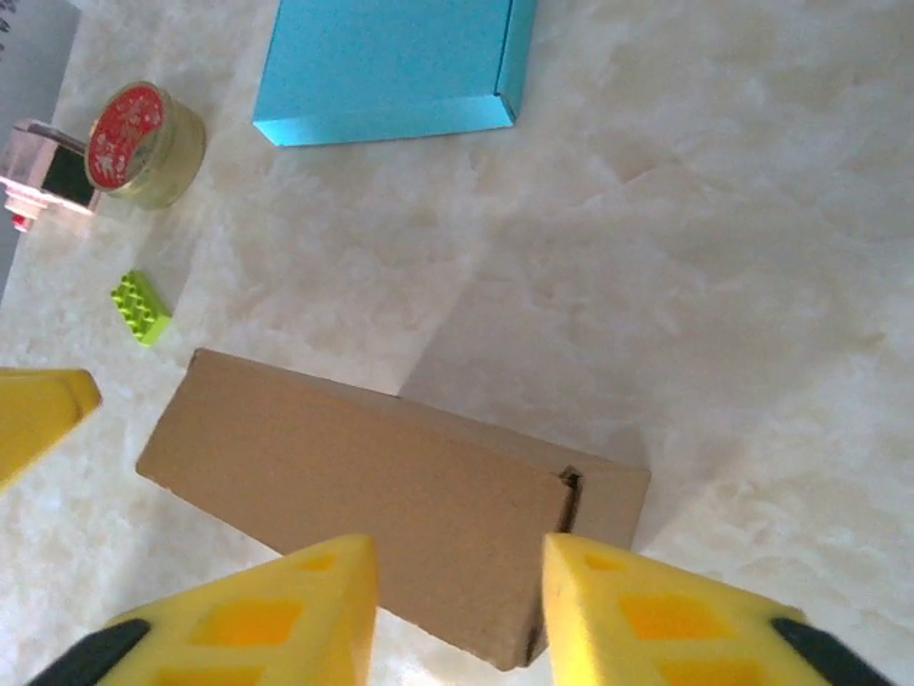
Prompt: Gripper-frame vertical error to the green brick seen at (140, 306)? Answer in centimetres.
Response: down: 9.1 centimetres

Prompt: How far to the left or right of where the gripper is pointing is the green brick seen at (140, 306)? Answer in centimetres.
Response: left: 25.2 centimetres

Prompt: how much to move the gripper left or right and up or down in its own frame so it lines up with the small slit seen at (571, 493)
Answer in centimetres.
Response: right: 2.8 centimetres, down: 2.1 centimetres

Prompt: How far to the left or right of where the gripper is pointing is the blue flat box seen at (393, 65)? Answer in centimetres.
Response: left: 4.0 centimetres

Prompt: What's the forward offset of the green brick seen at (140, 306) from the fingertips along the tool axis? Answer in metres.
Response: approx. 0.348 metres

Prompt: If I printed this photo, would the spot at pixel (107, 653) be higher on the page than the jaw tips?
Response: no

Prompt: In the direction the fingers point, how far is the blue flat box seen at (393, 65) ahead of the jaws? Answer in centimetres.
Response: approx. 33.4 centimetres

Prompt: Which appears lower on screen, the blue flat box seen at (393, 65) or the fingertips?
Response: the fingertips

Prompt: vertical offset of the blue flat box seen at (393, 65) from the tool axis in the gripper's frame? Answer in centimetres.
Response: up: 8.1 centimetres

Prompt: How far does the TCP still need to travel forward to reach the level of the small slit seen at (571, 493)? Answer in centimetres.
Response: approx. 4.2 centimetres

